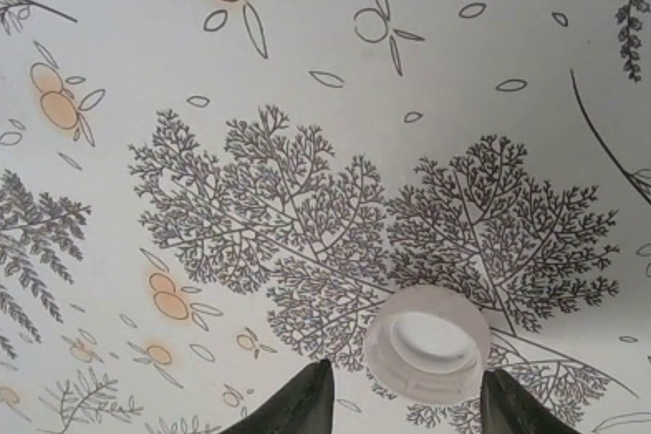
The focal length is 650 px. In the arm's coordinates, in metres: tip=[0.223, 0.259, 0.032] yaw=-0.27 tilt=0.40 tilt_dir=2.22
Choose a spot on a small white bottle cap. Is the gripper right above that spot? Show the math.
Small white bottle cap: pixel (426, 338)
Going straight down, the gripper lands at: (426, 335)
Error right in the image ≈ 0.000 m
Error up in the image ≈ -0.001 m
Image right, in the arm's axes = (cos(yaw), sin(yaw)) = (cos(-0.27), sin(-0.27)) = (0.964, -0.267)
Image up, in the arm's axes = (-sin(yaw), cos(yaw)) = (0.267, 0.964)
Move = error right × image right + error up × image up = 0.000 × (0.964, -0.267) + (-0.001) × (0.267, 0.964) = (0.000, -0.001) m
Target = tip + move = (0.223, 0.259) + (0.000, -0.001) = (0.223, 0.258) m
Length of the move = √(0.000² + (-0.001)²) = 0.001 m
Lined up (within 0.02 m)? 0.001 < 0.02, so yes
